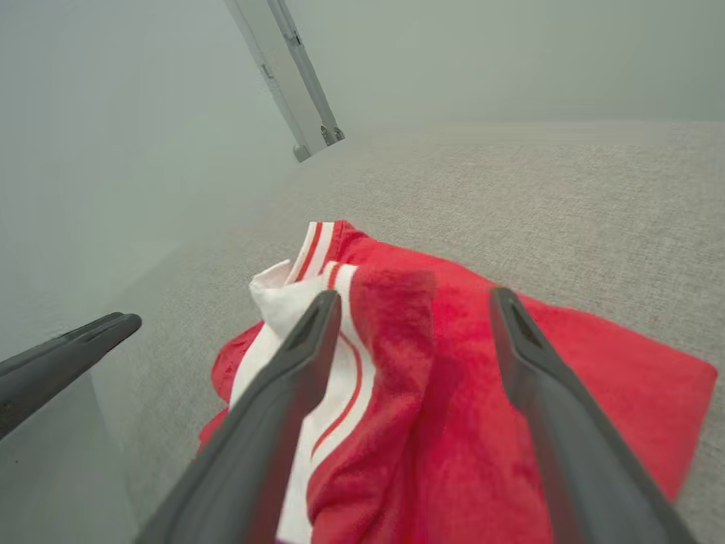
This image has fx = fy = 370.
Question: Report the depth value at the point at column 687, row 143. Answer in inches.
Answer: 9.9 in

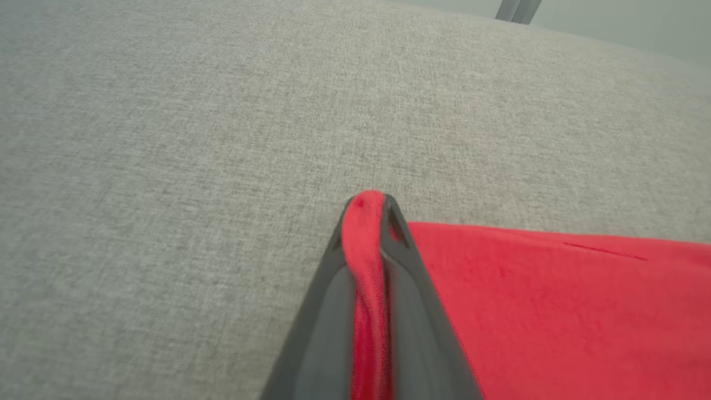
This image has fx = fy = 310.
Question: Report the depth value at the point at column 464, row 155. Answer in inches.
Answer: 5.0 in

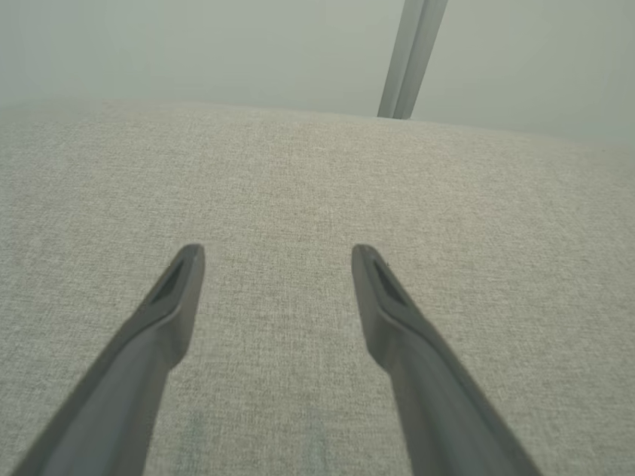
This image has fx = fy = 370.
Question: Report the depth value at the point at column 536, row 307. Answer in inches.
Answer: 8.5 in

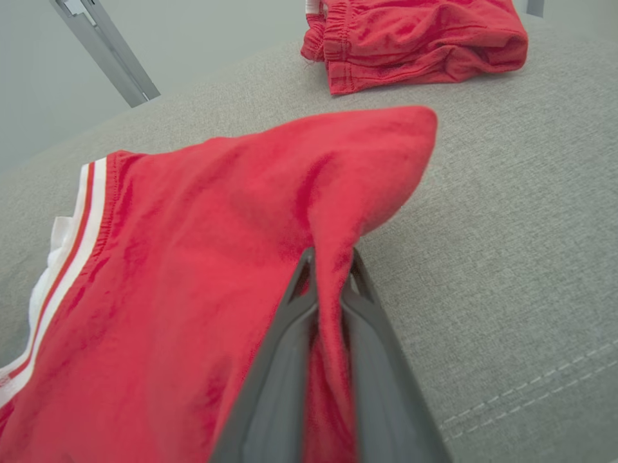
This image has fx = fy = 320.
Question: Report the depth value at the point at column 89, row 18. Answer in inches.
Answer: 24.1 in

